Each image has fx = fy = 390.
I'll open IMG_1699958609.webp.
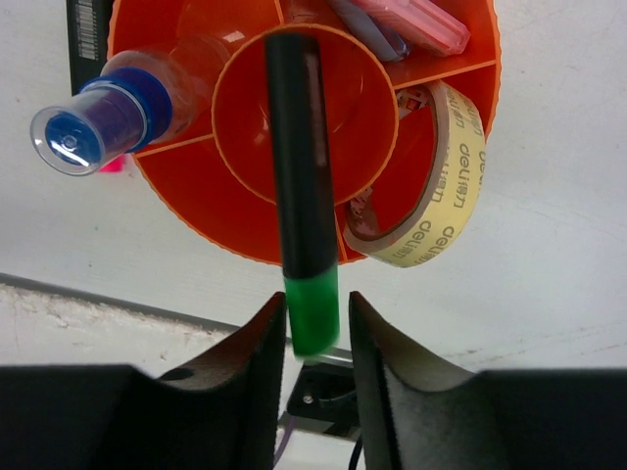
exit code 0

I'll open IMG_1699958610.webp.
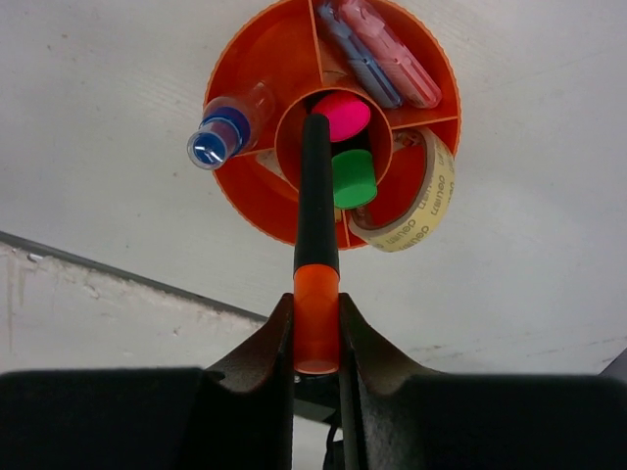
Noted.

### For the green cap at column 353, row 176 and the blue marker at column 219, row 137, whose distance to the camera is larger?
the green cap

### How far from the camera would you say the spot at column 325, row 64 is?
9.4 inches

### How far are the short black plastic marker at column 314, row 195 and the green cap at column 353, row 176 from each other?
2.2 inches

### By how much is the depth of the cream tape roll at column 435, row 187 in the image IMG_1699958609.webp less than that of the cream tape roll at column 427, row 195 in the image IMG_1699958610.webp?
2.9 inches

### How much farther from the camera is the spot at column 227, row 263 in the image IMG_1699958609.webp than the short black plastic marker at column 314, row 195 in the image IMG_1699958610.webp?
5.8 inches

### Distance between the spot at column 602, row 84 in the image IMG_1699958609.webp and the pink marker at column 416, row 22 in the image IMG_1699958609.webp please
6.5 inches

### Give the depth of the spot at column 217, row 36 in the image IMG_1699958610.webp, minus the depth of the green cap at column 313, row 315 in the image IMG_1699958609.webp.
5.9 inches

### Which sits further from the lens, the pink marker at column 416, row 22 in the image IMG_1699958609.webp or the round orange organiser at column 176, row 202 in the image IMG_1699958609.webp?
the round orange organiser

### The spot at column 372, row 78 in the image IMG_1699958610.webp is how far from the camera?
9.2 inches

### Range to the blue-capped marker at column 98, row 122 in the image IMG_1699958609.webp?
3.6 inches

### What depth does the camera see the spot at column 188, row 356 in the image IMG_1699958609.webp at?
13.5 inches

